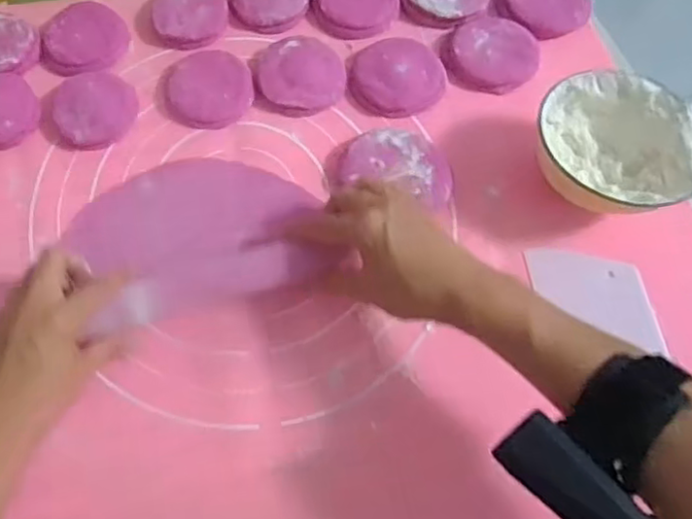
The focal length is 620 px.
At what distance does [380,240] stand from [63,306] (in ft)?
0.691

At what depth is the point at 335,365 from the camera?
0.484 meters

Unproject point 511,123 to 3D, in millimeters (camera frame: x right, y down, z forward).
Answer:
(138, -123, 578)

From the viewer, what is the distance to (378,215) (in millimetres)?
429

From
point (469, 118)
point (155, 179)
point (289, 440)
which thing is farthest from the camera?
point (469, 118)

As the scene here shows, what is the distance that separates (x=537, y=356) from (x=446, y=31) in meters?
0.337

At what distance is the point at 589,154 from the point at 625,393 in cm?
23.3

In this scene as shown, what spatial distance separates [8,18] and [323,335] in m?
0.420

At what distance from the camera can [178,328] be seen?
469 millimetres

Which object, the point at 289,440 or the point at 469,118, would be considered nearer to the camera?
the point at 289,440

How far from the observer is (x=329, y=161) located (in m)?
0.537

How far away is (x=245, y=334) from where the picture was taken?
0.475m

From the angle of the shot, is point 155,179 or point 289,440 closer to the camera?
point 289,440

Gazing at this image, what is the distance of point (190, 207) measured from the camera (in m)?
0.503

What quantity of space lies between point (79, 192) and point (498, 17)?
0.415 metres

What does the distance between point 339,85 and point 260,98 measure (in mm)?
71

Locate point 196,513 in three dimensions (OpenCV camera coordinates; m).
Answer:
(-0.103, 0.165, 0.436)

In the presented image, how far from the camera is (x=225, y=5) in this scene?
56.2cm

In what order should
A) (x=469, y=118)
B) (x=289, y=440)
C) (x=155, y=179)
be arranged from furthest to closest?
(x=469, y=118) > (x=155, y=179) > (x=289, y=440)

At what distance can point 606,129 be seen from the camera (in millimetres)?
549

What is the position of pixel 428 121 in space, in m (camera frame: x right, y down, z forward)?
(0.070, -0.128, 0.583)

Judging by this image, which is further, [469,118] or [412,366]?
[469,118]

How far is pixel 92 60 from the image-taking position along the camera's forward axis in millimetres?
530
